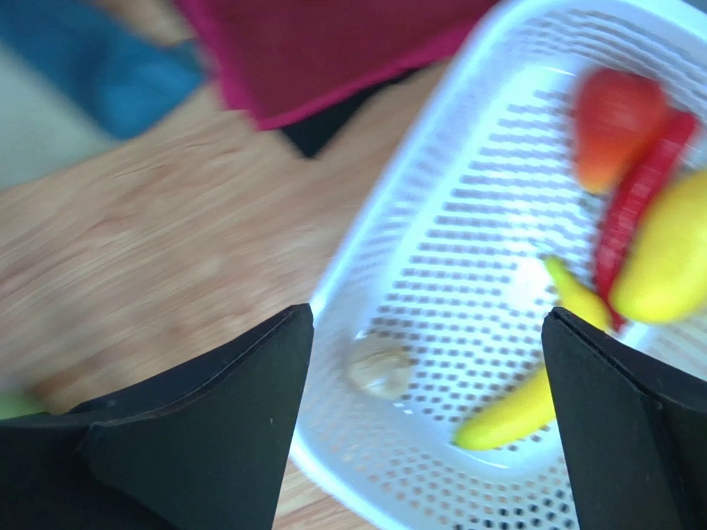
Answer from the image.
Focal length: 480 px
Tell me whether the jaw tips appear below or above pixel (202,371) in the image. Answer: above
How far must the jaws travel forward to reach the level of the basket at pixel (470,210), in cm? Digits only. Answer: 17.7
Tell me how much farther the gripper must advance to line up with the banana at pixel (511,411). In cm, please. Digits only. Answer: 5.8
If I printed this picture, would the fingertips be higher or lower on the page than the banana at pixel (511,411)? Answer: higher
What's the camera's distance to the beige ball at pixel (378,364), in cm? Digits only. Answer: 34.4
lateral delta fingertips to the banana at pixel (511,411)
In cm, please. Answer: right by 6.5
